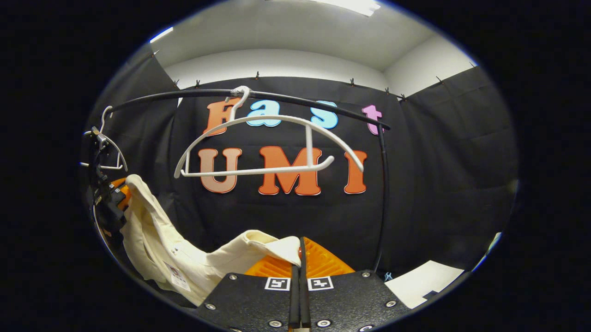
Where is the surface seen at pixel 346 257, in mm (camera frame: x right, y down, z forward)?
(346, 686, 803)

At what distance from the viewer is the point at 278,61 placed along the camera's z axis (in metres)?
1.354

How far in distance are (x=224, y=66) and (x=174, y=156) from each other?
129.9 centimetres

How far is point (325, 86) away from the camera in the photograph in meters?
0.975

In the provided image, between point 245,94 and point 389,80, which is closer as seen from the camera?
point 245,94

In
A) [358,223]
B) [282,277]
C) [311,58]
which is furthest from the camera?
[311,58]

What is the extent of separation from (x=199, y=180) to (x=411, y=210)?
1626 mm

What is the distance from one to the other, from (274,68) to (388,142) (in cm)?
152.9

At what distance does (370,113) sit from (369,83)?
41.70 inches

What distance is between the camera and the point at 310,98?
3.131 feet

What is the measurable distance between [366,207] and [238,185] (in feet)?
2.778

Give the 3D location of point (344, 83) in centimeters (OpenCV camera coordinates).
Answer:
(40.4, -82.1, 99.4)

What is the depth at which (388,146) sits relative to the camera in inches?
37.07

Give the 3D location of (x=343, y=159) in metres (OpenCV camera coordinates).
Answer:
(0.311, -0.076, 0.936)

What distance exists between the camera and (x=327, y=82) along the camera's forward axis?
981 millimetres

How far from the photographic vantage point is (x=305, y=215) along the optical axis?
854 mm

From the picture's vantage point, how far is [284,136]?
949mm

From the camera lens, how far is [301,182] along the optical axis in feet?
2.936

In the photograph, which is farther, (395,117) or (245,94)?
(395,117)

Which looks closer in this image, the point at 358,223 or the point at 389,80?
the point at 358,223

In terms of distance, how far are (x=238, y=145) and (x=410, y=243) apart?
1592mm

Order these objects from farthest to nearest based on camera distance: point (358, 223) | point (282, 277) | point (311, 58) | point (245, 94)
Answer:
point (311, 58), point (358, 223), point (245, 94), point (282, 277)

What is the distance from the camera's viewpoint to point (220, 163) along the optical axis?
875 millimetres
